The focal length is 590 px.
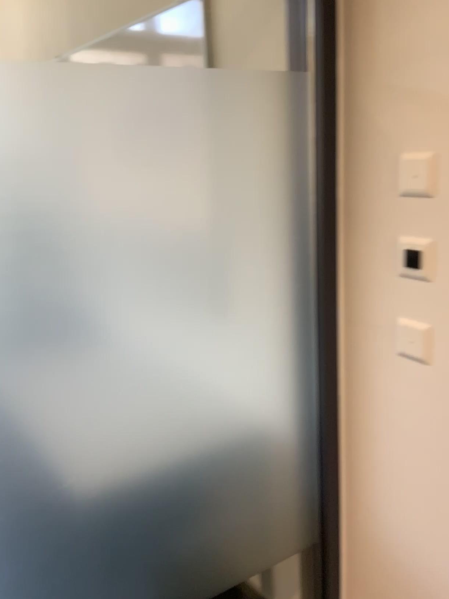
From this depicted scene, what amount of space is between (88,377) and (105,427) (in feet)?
0.38

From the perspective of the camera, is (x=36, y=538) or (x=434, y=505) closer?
(x=36, y=538)

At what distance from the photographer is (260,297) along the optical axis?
55.1 inches

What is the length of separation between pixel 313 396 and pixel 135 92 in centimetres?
88

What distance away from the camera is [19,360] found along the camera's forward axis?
1.12 m

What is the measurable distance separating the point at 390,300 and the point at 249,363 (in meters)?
0.36

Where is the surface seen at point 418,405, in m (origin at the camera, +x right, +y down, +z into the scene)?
(0.44, 0.24, 1.35)

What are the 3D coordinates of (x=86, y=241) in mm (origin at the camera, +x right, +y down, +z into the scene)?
(-266, -111, 1143)

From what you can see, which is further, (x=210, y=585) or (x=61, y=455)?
(x=210, y=585)

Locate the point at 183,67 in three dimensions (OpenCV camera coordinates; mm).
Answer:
(-90, -502, 1271)

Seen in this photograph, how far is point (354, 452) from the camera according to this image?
158 centimetres

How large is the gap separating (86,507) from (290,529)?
2.00 ft

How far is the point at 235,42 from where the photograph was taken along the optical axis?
1725 mm

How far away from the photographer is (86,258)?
1149mm

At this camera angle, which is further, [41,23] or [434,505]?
[41,23]

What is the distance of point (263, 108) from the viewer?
1338mm

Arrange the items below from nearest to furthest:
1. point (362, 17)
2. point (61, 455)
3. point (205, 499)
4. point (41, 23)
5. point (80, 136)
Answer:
point (80, 136) → point (61, 455) → point (362, 17) → point (205, 499) → point (41, 23)

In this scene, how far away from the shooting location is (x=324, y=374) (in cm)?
155

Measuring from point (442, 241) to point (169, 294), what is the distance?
0.57m

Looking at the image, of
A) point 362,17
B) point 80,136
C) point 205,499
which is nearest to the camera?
point 80,136

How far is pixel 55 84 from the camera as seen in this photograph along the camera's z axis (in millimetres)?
1063

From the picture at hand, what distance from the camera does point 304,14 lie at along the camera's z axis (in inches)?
53.8

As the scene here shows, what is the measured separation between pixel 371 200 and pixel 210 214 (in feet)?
1.27
